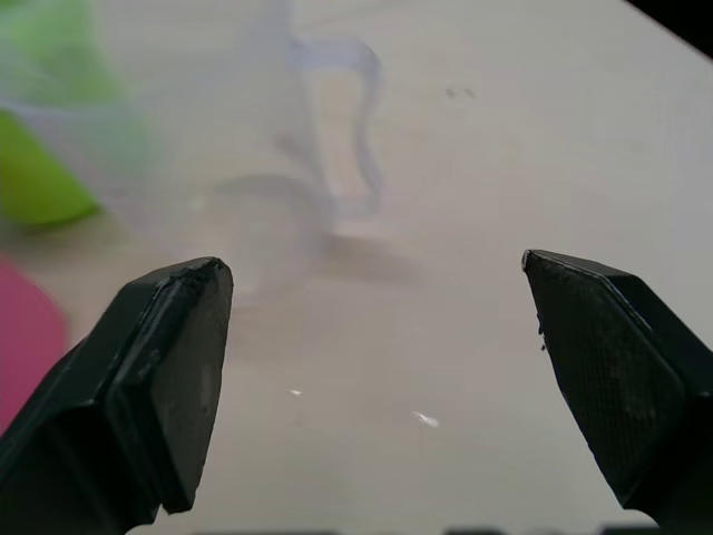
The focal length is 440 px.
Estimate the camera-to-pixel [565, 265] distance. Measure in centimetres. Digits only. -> 8.2
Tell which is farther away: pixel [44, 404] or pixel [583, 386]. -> pixel [583, 386]
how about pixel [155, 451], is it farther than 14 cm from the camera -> no
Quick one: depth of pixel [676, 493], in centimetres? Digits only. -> 5.9
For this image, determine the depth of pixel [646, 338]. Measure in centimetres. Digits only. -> 6.1
